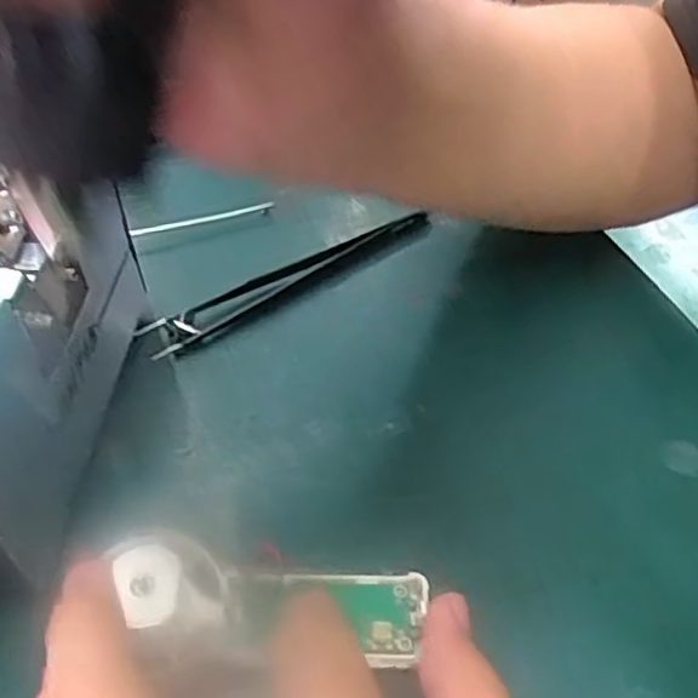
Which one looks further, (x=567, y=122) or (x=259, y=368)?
(x=259, y=368)

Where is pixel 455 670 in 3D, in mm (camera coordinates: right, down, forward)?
(26, 79, 180)

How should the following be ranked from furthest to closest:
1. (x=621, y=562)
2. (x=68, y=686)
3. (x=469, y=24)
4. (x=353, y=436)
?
(x=353, y=436) → (x=621, y=562) → (x=469, y=24) → (x=68, y=686)

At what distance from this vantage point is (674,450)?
0.807 feet

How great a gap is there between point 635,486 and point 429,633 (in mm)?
93

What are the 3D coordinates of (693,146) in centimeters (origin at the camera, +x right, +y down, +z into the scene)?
(13.8, -8.1, 29.4)

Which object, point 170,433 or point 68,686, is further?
point 170,433

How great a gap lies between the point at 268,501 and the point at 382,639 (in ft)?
0.19

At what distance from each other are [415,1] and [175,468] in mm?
158

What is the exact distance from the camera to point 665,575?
0.723ft

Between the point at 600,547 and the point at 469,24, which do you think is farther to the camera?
the point at 600,547

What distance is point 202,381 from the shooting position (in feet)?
0.88

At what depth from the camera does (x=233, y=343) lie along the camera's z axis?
28.0cm

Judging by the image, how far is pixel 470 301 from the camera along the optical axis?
0.30 metres

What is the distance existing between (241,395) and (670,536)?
0.485 feet

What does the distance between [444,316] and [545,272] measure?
0.166ft

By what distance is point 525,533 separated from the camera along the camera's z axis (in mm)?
233

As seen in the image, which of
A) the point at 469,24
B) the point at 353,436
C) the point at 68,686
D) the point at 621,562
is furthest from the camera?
the point at 353,436

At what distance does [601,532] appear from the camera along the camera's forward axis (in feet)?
0.76

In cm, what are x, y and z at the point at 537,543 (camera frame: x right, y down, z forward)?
(5.9, 6.1, 23.1)

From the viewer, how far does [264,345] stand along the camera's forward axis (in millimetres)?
278

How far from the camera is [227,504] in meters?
0.23

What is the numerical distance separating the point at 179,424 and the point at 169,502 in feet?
0.10
